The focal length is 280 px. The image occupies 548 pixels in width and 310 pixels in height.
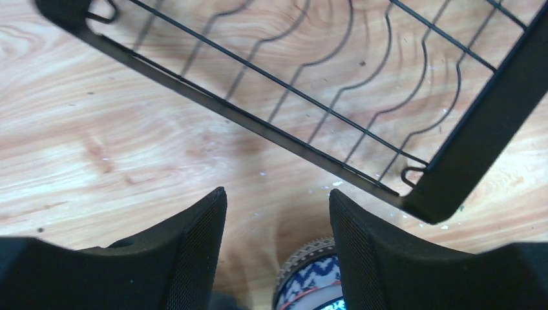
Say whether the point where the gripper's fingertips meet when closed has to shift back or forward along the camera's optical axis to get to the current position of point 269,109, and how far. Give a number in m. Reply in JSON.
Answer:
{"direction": "forward", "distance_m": 0.086}

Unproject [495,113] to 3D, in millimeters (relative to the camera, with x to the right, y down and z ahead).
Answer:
(157, -32, 200)

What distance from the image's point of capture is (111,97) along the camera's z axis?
223 millimetres

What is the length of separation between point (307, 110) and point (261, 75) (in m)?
0.048

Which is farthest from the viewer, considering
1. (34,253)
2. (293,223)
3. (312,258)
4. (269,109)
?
(293,223)

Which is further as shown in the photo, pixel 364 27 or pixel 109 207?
pixel 109 207

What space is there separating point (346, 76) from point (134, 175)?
0.202m

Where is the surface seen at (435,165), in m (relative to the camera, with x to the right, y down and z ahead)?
(0.124, 0.006, 0.219)

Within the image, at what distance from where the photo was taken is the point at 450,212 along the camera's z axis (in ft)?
0.663

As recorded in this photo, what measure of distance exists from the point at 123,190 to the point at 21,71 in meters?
0.118

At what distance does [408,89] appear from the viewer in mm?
240

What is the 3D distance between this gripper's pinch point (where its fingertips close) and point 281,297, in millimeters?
95

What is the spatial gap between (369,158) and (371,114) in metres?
0.040

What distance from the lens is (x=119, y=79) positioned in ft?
0.722

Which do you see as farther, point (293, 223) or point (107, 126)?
point (293, 223)

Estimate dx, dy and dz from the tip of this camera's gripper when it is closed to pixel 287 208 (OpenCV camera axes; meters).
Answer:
(0.009, 0.029, 0.112)

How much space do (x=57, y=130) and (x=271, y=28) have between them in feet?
0.635

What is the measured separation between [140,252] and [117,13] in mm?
215

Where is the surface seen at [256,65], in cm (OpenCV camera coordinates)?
(-1.8, -7.5, 22.5)

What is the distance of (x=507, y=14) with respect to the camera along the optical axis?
22.7 cm

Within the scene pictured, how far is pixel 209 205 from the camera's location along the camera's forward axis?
0.376 feet

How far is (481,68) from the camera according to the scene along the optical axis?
0.240 meters

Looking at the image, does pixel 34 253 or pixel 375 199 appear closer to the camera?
pixel 34 253

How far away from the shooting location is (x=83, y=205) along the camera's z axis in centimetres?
24.5

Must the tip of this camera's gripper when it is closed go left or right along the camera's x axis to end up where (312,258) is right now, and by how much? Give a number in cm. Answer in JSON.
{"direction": "right", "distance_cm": 2.6}

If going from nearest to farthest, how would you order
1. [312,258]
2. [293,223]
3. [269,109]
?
1. [312,258]
2. [269,109]
3. [293,223]

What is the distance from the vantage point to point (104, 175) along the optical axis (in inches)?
9.44
